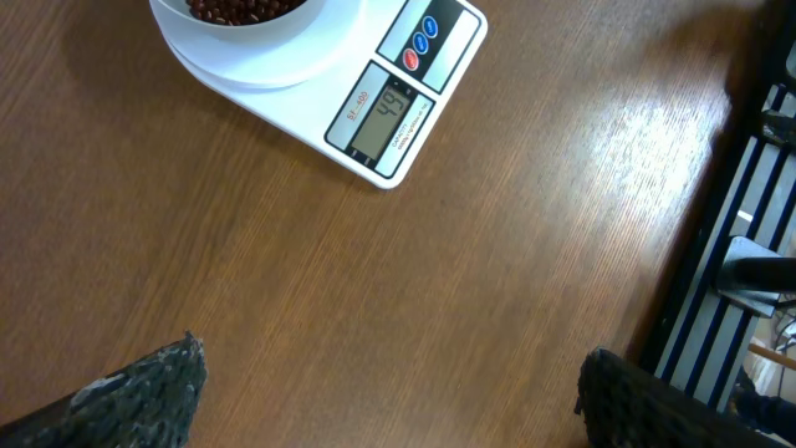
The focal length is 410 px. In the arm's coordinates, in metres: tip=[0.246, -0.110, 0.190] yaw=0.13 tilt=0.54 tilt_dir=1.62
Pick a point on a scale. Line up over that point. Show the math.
Scale: at (343, 70)
Where the gripper would land: (382, 293)
Error right in the picture ≈ -0.030 m
Error up in the picture ≈ 0.156 m
Picture right, in the arm's axes = (cos(yaw), sin(yaw)) = (cos(0.13), sin(0.13)) = (0.992, 0.130)
Picture up, in the arm's axes = (-sin(yaw), cos(yaw)) = (-0.130, 0.992)
Move = error right × picture right + error up × picture up = -0.030 × (0.992, 0.130) + 0.156 × (-0.130, 0.992) = (-0.050, 0.151) m
New position = tip + move = (0.246, -0.110) + (-0.050, 0.151) = (0.196, 0.041) m
Length of the move = √((-0.050)² + 0.151²) = 0.159 m
Already lined up (within 0.02 m)? 0.159 ≥ 0.02, so no
